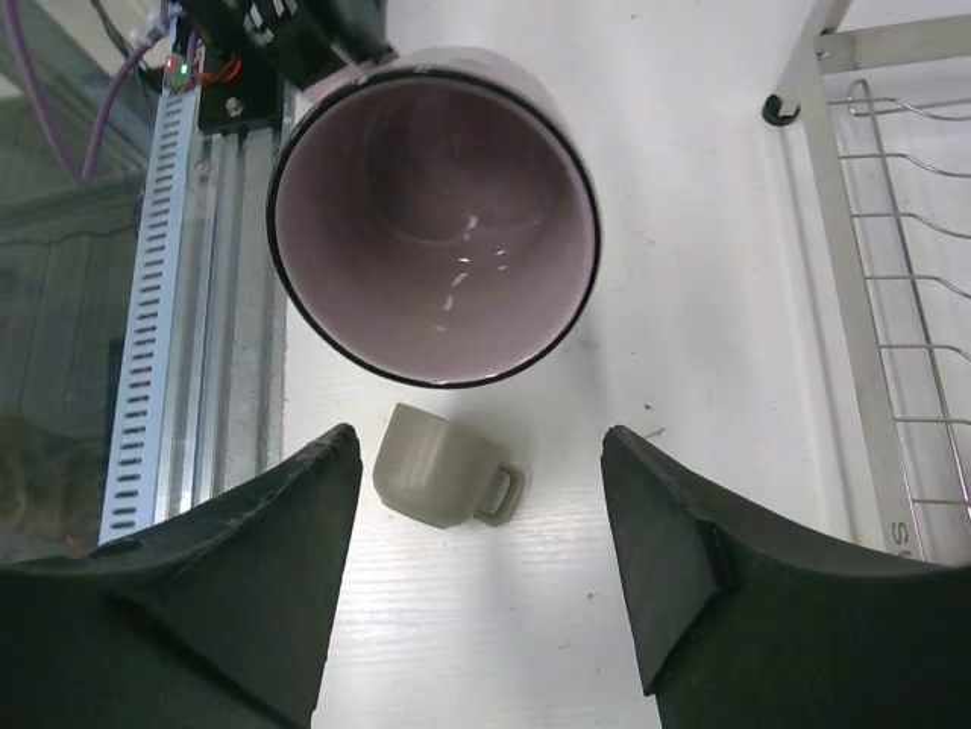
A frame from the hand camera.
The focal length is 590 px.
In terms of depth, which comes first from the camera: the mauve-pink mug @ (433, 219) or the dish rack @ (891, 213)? the mauve-pink mug
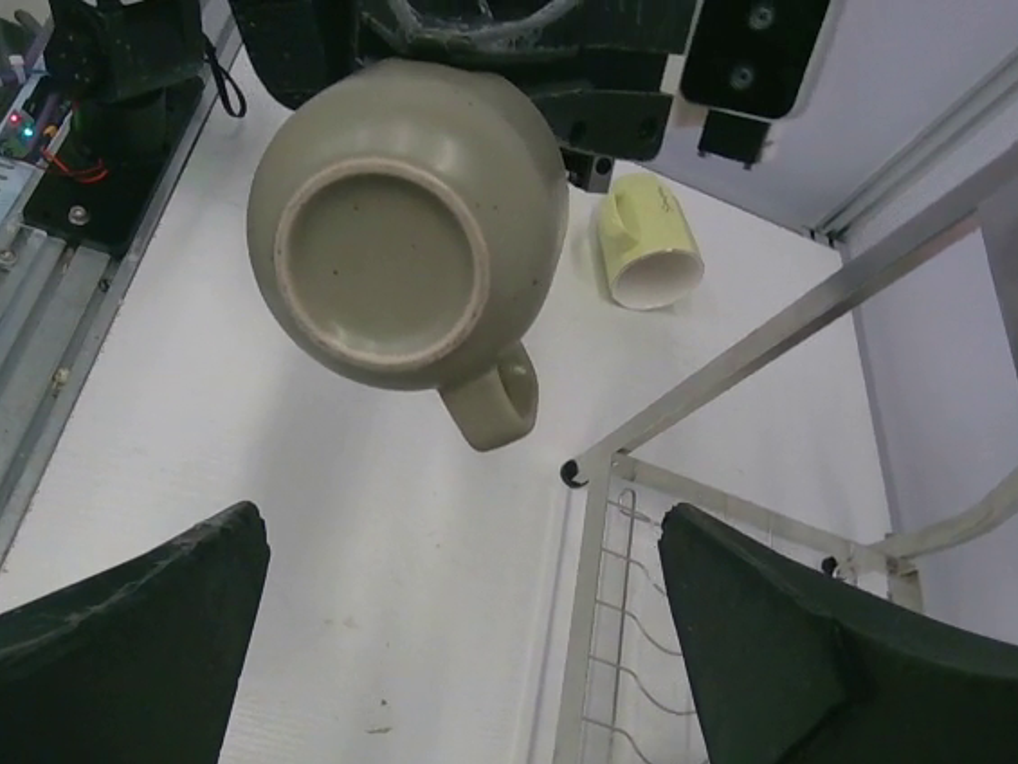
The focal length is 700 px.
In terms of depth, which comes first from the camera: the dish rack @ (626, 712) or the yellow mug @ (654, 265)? the dish rack
